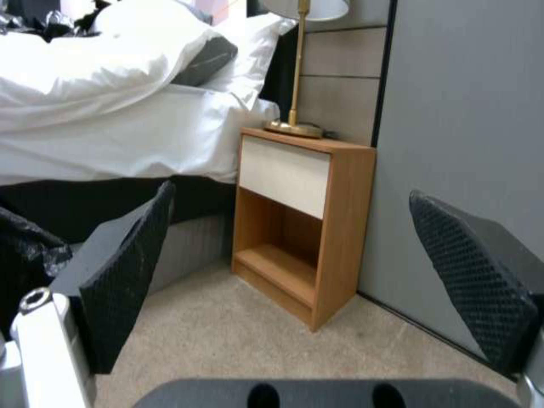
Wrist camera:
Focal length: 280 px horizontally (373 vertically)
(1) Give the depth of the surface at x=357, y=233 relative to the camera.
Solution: 37.3 in
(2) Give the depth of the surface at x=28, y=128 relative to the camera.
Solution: 22.5 in
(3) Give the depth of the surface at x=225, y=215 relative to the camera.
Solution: 42.5 in
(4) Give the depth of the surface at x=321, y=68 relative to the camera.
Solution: 41.8 in
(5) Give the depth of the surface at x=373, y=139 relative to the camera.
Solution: 37.5 in
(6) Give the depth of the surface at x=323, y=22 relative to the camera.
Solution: 40.5 in
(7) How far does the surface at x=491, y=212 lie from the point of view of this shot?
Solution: 29.4 in
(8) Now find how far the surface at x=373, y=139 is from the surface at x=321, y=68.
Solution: 11.7 in
